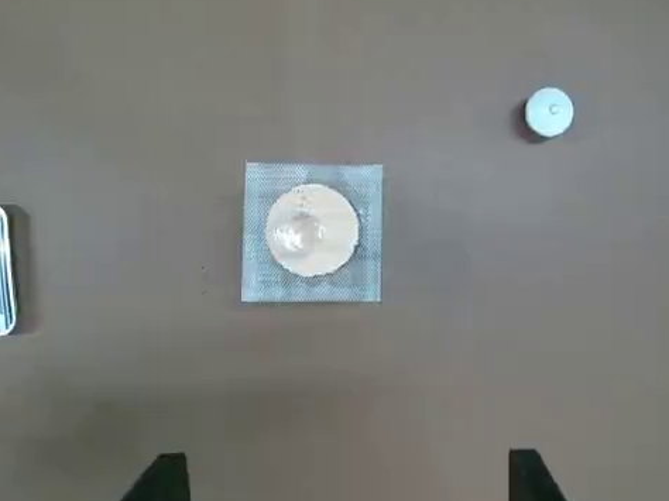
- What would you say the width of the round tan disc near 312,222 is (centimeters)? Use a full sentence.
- The span of the round tan disc near 312,222 from edge to edge is 8.2 centimeters.
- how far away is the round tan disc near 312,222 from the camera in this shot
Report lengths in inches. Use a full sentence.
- The round tan disc near 312,222 is at a depth of 19.4 inches.
